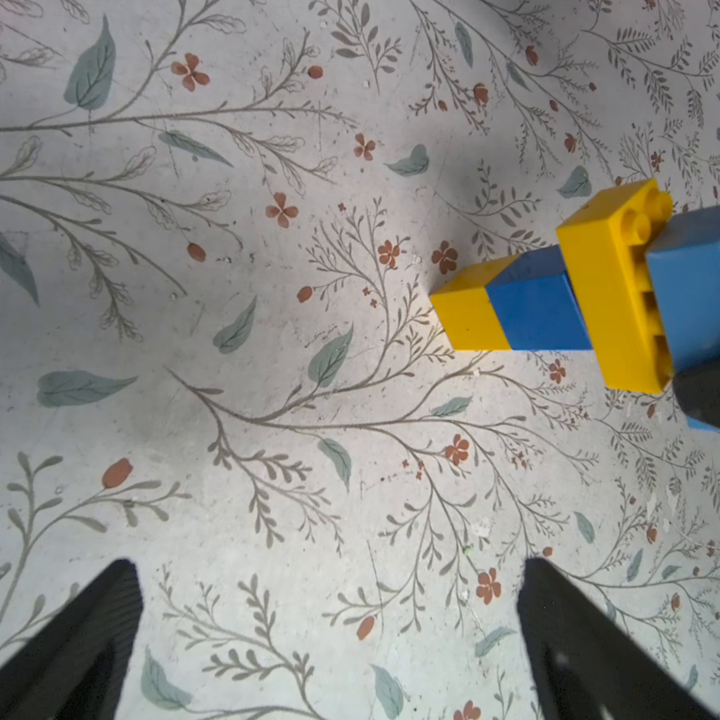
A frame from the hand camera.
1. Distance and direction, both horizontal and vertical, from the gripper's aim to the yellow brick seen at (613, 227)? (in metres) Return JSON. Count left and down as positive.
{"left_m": -0.08, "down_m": -0.06}
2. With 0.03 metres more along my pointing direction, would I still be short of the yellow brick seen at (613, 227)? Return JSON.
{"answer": true}
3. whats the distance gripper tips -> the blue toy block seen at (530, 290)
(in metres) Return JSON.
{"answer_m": 0.13}
